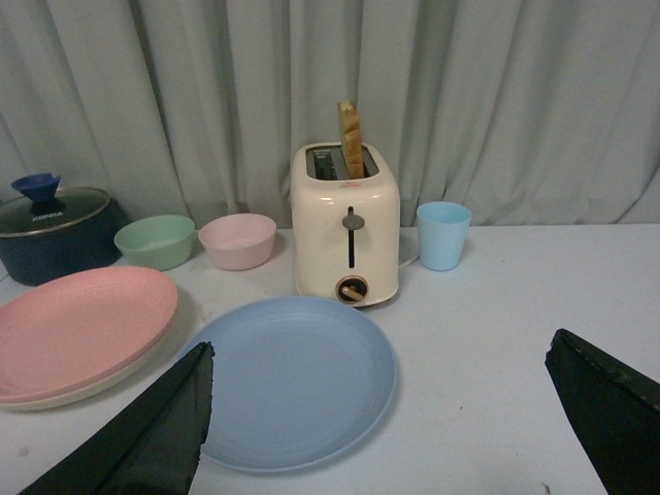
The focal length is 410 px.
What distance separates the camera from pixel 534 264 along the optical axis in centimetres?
61.0

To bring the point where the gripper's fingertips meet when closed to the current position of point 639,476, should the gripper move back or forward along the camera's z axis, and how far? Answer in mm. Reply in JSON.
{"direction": "back", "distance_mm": 26}

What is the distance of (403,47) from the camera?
21.11 inches

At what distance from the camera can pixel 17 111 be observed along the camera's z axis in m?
0.604

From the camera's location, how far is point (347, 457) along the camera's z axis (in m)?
0.353

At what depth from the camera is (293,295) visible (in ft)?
1.661

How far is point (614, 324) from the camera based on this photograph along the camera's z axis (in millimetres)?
495

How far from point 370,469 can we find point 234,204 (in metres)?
0.468

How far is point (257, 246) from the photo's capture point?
0.601 m

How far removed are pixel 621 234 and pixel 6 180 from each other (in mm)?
1026

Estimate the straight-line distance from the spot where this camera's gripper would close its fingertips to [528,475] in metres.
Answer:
0.327

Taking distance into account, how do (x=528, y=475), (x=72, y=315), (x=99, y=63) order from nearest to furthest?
(x=528, y=475) → (x=72, y=315) → (x=99, y=63)

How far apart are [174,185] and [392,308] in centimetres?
40.7

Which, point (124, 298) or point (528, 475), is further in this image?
point (124, 298)

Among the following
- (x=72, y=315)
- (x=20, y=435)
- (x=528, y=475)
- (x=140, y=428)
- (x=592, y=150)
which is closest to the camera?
(x=140, y=428)

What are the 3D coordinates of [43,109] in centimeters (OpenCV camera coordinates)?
(-42.6, -21.2, 60.3)

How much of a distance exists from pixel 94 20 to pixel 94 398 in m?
0.468

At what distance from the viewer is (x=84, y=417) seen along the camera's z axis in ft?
1.302

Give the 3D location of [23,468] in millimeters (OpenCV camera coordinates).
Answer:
(-266, 187, 353)

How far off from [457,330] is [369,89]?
346 mm

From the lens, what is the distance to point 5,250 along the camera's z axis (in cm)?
56.0

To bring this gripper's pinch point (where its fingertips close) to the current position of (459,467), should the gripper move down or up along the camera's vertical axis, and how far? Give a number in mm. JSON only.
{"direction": "down", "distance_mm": 160}

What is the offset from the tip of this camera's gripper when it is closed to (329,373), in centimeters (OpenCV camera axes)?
(-0.9, 10.4, 32.8)

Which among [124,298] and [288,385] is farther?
[124,298]

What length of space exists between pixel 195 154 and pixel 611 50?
0.611 meters

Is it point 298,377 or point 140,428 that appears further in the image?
point 298,377

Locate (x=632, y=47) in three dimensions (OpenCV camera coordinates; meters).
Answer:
(0.406, -0.275, 0.548)
